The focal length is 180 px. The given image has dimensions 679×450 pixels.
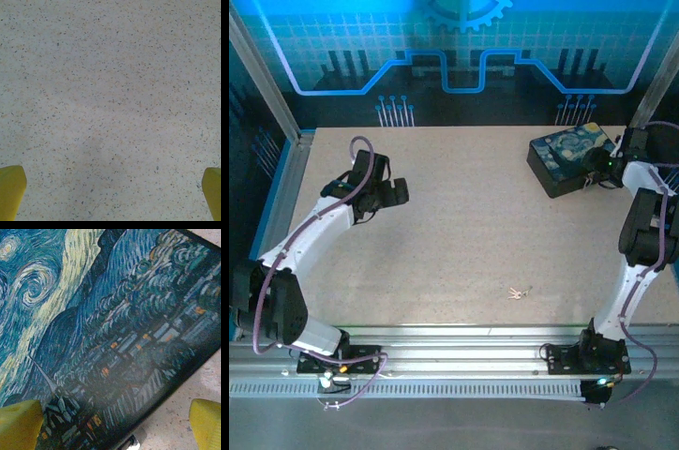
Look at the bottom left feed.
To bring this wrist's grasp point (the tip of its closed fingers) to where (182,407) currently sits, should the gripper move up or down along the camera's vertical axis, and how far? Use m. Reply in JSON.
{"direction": "down", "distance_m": 0.021}

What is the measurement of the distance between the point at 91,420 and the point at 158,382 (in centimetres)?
3.7

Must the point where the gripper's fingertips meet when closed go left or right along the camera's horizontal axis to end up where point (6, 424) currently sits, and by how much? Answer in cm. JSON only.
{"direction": "left", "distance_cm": 4.1}

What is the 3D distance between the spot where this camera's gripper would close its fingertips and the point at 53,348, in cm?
4.6

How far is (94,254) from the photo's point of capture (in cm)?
10.2

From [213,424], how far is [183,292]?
0.06 metres

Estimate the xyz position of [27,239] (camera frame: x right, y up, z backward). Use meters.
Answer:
(-0.058, 0.069, -0.125)

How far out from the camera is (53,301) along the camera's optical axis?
106 millimetres

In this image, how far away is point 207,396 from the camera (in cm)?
14.3

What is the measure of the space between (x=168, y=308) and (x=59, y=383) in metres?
0.07

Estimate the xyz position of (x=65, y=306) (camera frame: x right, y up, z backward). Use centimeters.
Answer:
(-2.6, 1.9, -10.3)

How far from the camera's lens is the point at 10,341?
0.371ft

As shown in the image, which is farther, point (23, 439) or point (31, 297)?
point (31, 297)

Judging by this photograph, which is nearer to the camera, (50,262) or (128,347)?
(128,347)

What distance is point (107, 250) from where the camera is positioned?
9.9 centimetres

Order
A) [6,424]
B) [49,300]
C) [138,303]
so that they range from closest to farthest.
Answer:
[6,424]
[138,303]
[49,300]

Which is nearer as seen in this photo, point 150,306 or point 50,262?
point 150,306

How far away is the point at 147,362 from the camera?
0.264 feet

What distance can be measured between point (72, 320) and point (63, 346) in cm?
1.5

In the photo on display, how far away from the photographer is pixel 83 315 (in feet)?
0.32

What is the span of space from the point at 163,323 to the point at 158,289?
0.056 ft

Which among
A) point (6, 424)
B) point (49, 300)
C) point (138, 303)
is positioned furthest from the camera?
point (49, 300)

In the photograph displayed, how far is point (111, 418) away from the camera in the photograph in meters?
0.08

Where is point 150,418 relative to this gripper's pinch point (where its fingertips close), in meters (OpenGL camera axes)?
(0.033, -0.033, -0.063)

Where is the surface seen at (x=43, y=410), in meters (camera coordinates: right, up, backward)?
(-0.036, -0.038, -0.095)

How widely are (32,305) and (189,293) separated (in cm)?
8.9

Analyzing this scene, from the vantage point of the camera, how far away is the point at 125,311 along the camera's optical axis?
8.9cm
